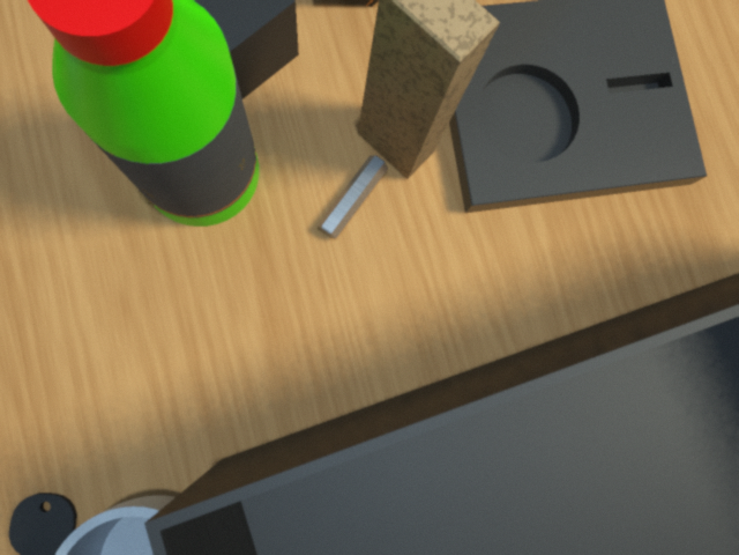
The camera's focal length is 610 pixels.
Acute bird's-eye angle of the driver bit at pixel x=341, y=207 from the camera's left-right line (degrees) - 55°
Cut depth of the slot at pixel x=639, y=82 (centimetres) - 1 centimetre
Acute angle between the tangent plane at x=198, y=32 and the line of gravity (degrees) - 24°
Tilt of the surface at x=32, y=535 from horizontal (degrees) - 0°
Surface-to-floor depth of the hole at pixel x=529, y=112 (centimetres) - 1 centimetre
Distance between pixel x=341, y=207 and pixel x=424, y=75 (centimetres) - 8 centimetres
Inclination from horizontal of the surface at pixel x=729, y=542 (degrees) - 0°
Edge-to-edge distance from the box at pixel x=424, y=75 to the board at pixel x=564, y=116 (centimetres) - 1 centimetre
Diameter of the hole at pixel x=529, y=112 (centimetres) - 5 centimetres
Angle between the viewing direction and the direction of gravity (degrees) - 11°
